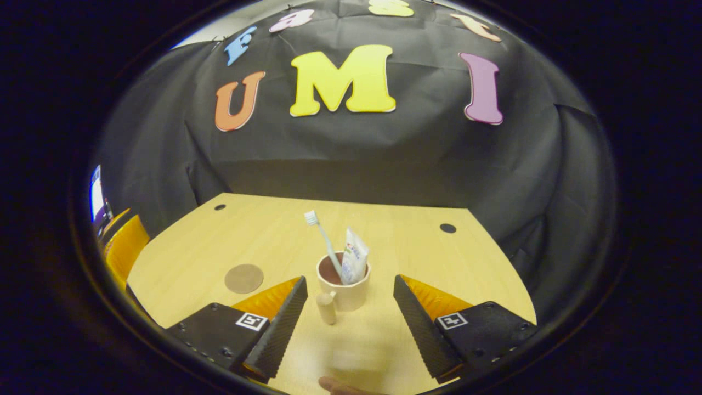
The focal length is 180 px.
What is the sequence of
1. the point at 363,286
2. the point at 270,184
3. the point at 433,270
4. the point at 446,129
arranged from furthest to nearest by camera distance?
1. the point at 270,184
2. the point at 446,129
3. the point at 433,270
4. the point at 363,286

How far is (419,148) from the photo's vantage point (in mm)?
491

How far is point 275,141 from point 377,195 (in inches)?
17.22

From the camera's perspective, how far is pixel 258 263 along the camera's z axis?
1.137 ft

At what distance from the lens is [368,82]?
0.423m

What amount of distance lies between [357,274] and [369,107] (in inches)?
19.98

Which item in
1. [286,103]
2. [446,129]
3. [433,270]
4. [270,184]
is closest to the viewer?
[433,270]

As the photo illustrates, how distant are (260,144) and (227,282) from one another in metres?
0.553

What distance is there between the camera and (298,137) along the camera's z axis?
0.555 metres

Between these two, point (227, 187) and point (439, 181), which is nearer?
point (439, 181)

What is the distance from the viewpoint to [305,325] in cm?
21.5

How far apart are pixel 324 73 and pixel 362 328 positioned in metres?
0.770

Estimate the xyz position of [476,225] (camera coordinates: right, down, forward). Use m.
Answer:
(0.416, 0.088, 0.475)

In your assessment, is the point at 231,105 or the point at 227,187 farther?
the point at 227,187

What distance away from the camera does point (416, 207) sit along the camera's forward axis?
61.1cm

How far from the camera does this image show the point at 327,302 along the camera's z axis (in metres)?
0.181

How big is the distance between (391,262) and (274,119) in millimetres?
645

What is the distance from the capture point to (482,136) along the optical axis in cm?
40.6

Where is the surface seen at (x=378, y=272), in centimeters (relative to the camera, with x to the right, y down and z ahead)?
(5.3, 16.7, 33.8)

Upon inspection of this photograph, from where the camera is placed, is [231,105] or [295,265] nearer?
[295,265]

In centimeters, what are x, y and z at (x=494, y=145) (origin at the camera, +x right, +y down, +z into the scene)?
(47.4, -21.5, 40.7)

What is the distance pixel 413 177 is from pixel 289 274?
1.588 feet

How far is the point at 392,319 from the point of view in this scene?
229mm
